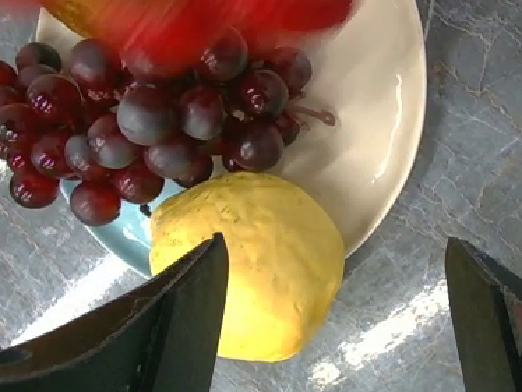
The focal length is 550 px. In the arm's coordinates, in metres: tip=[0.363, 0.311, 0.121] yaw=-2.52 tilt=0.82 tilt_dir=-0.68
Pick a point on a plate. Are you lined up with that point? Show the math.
Plate: pixel (353, 165)
Going straight down, the gripper lands at: (403, 203)
Gap right in the image ≈ -0.020 m
Gap up in the image ≈ 0.018 m
Image right, in the arm's axes = (cos(yaw), sin(yaw)) = (cos(-2.52), sin(-2.52)) = (-0.813, -0.582)
Image up, in the arm's axes = (-sin(yaw), cos(yaw)) = (0.582, -0.813)
Move = gap right × image right + gap up × image up = -0.020 × (-0.813, -0.582) + 0.018 × (0.582, -0.813) = (0.027, -0.003) m
New position = tip + move = (0.363, 0.311) + (0.027, -0.003) = (0.390, 0.308) m
Length of the move = √(0.027² + (-0.003)²) = 0.027 m
Lined up (within 0.02 m)? 0.027 ≥ 0.02, so no
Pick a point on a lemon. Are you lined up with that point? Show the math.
Lemon: pixel (282, 239)
Going straight down, the gripper lands at: (403, 203)
Gap right in the image ≈ -0.035 m
Gap up in the image ≈ -0.007 m
Image right, in the arm's axes = (cos(yaw), sin(yaw)) = (cos(-2.52), sin(-2.52)) = (-0.813, -0.582)
Image up, in the arm's axes = (-sin(yaw), cos(yaw)) = (0.582, -0.813)
Move = gap right × image right + gap up × image up = -0.035 × (-0.813, -0.582) + (-0.007) × (0.582, -0.813) = (0.024, 0.026) m
New position = tip + move = (0.363, 0.311) + (0.024, 0.026) = (0.387, 0.337) m
Length of the move = √(0.024² + 0.026²) = 0.035 m
Lined up (within 0.02 m)? 0.035 ≥ 0.02, so no
